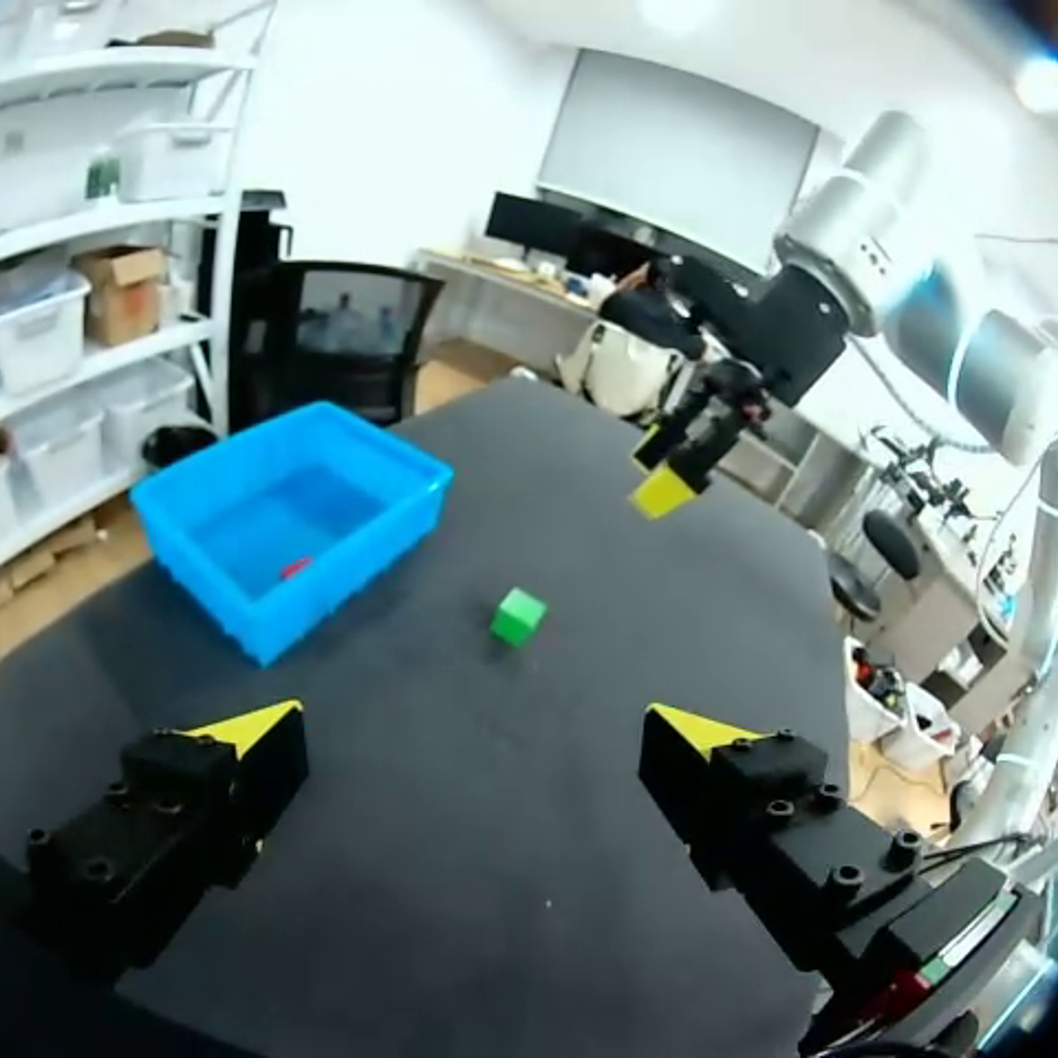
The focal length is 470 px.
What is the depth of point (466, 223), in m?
2.62
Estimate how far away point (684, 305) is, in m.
0.23
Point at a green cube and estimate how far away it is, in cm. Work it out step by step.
Position in the image: (521, 611)
Edge pixels: (505, 642), (529, 595)
Size in pixels = √((529 - 505)² + (642 - 595)²) = 53 px
Real size ≈ 4.3 cm
Distance from the camera = focal length × real size / size in pixels = 470 × 4.3 / 53 = 38.1 cm
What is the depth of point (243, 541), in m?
0.37
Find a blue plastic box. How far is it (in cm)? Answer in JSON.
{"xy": [274, 523], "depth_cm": 39.9}
